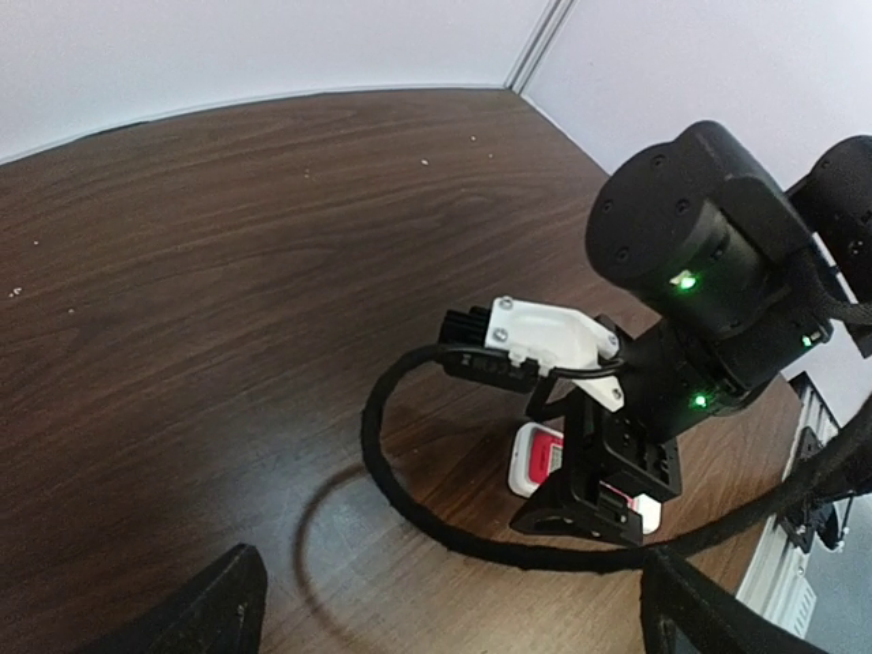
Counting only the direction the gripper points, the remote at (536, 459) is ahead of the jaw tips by 18.2 cm.
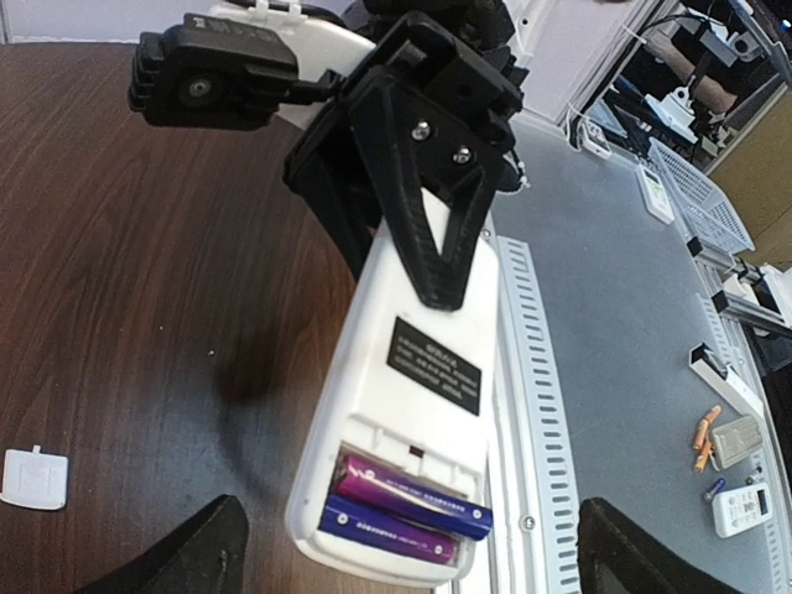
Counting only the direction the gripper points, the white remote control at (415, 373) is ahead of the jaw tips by 3.2 cm.
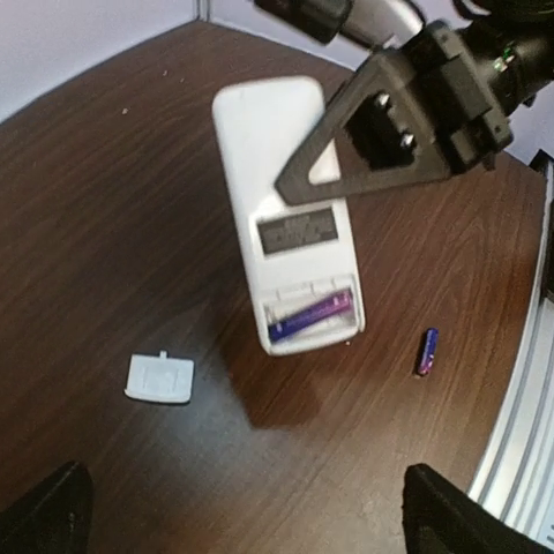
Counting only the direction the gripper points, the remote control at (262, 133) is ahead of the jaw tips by 11.9 cm.
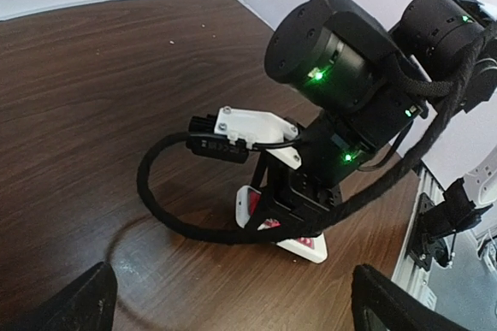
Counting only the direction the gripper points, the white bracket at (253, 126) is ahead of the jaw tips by 15.3 cm.
